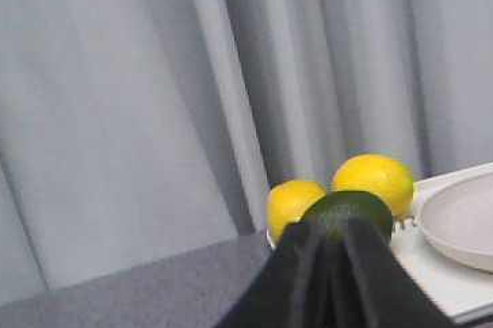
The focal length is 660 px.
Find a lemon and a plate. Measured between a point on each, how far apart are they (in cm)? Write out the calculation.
Lemon: at (382, 175), depth ≈ 63.6 cm
Plate: at (486, 222), depth ≈ 61.4 cm
Gap in the image plane ≈ 10.3 cm
Depth gap = 63.6 - 61.4 = 2.2 cm
Distance = √(gap in the image plane² + depth gap²) = √(10.3² + 2.2²) = 10.5 cm
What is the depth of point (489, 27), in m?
0.755
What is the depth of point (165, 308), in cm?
56.8
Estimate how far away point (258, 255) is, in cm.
64.4
